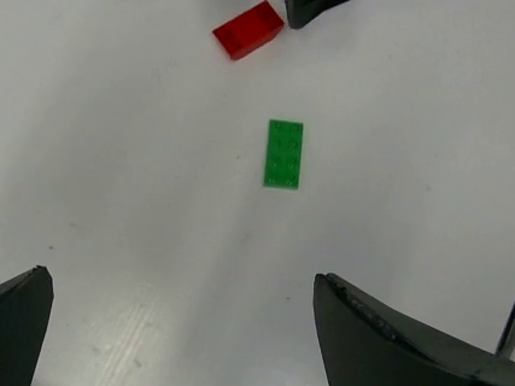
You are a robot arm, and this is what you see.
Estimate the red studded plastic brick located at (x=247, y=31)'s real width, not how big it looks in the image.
approx. 3.4cm
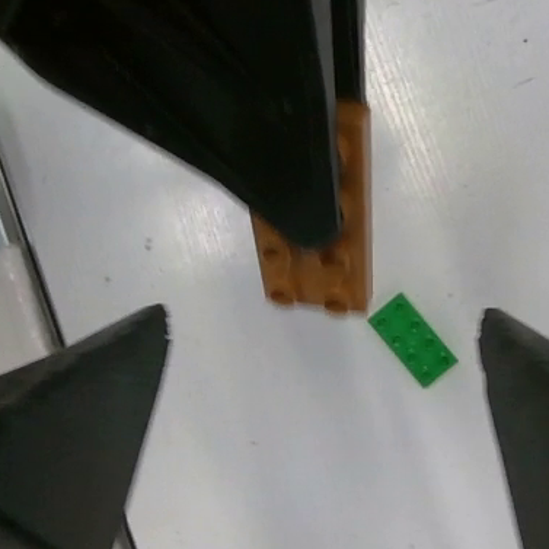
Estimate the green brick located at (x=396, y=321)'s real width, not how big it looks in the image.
approx. 3.0cm
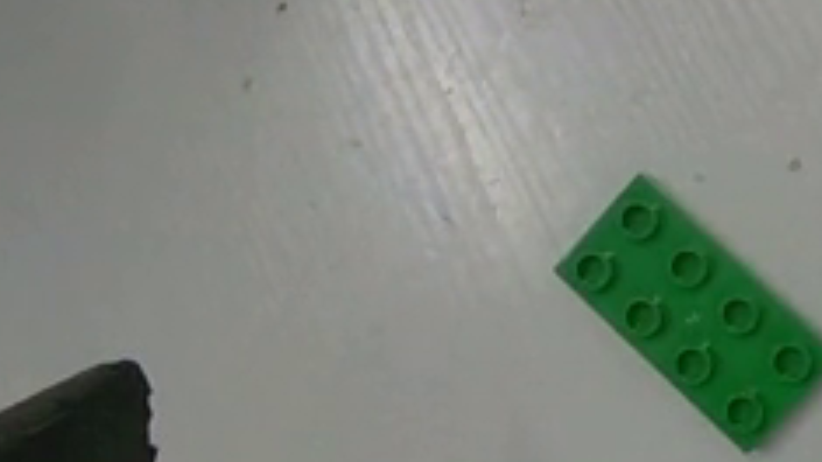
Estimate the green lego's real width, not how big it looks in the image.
approx. 3.0cm
